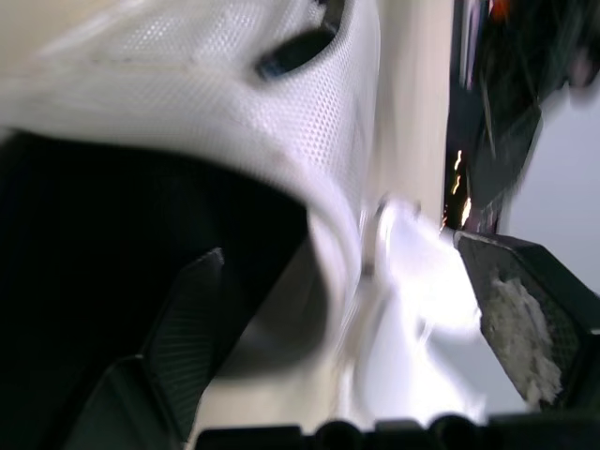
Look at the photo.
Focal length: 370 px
<question>Point x=109, y=81 or point x=530, y=420: which one is farther away from the camera?</question>
<answer>point x=109, y=81</answer>
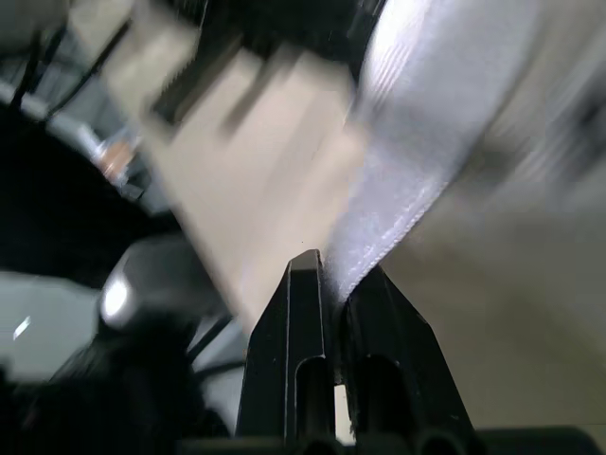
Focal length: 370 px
<question>Point x=269, y=228 or point x=259, y=330: which one is farther away from the camera?</question>
<answer>point x=269, y=228</answer>
